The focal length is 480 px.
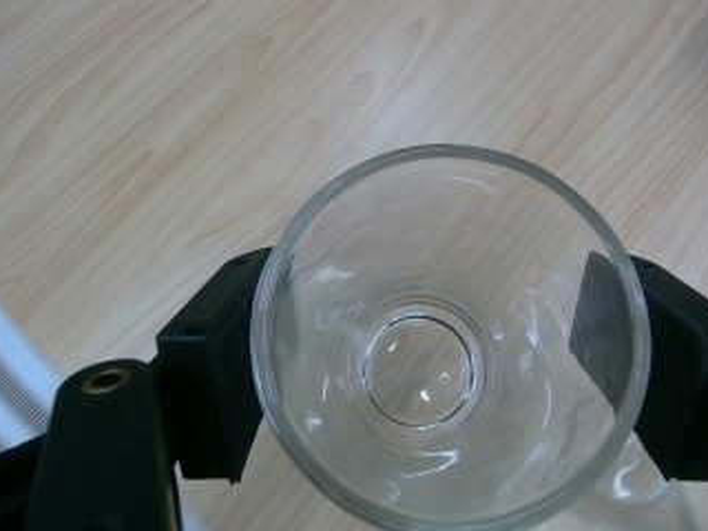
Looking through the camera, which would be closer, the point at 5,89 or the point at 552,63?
the point at 552,63

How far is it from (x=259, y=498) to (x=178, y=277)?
11.5 centimetres

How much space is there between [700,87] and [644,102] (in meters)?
0.04

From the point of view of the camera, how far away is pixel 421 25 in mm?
287

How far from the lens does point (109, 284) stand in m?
0.26

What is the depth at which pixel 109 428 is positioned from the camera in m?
0.06

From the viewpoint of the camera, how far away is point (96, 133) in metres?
0.28

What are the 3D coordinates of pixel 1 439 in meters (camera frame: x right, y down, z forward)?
(-0.165, 0.082, 0.238)

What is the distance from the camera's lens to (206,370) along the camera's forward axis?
74 mm

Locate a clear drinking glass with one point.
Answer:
(450,332)

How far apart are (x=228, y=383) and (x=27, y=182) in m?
0.26

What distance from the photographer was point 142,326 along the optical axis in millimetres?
248

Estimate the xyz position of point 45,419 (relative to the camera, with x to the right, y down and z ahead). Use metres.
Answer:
(-0.146, 0.073, 0.238)

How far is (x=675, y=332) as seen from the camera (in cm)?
7.3

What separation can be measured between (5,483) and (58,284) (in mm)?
219

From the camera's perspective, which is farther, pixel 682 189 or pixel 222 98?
pixel 222 98

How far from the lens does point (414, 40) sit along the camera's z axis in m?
0.28
